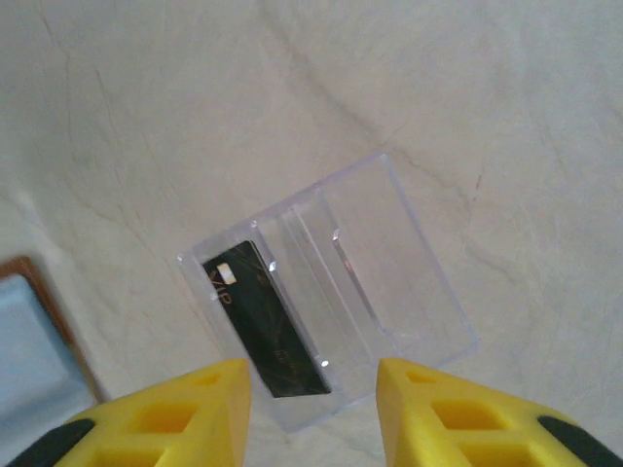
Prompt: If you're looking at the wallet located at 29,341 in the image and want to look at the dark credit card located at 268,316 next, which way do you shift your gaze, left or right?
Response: right

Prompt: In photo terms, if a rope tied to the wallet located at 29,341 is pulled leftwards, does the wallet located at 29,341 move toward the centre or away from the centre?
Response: away from the centre

